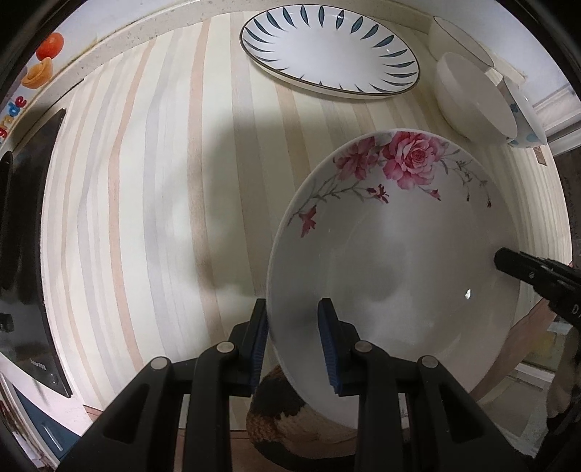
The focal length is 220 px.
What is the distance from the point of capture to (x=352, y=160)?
12.6cm

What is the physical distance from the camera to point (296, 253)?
0.126 metres

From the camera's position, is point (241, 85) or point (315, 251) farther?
point (241, 85)

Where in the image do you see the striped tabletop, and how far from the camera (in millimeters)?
[145,182], 166 millimeters

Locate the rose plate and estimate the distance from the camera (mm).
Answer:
(396, 261), 153 mm

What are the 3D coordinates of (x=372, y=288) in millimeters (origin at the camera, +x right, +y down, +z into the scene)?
(58, 30, 150)

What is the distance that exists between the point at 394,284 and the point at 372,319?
0.102 feet

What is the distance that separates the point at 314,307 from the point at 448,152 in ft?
0.478

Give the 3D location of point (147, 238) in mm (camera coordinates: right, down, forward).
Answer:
(-124, -6, 163)

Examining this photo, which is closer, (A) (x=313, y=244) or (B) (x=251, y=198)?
(A) (x=313, y=244)

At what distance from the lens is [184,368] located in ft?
0.215

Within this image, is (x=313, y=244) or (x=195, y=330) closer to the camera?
(x=313, y=244)

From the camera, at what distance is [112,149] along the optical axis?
167mm

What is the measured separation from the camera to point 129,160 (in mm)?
167

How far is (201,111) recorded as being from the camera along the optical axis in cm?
17.3

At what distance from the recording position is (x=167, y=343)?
0.519 feet

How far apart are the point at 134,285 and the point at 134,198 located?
3.11 inches

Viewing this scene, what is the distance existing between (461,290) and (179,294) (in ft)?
0.783

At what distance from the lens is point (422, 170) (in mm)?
137
